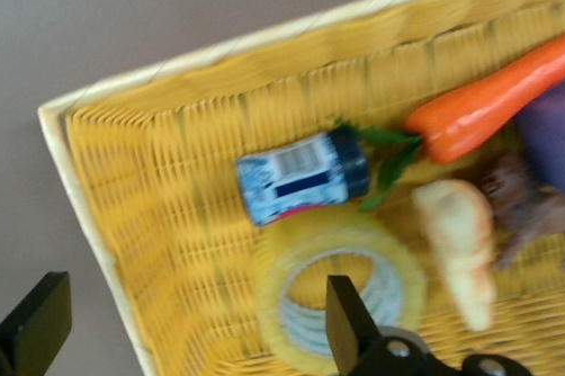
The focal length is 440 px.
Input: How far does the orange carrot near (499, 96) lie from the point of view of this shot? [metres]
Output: 0.267 m
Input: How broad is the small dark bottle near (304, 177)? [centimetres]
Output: 3.9 cm
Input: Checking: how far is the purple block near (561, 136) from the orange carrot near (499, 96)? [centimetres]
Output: 4.3 cm
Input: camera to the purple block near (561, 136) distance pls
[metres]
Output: 0.263 m
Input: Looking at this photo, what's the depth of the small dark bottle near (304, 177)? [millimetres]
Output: 265 mm
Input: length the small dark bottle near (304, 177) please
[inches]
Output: 3.1 in
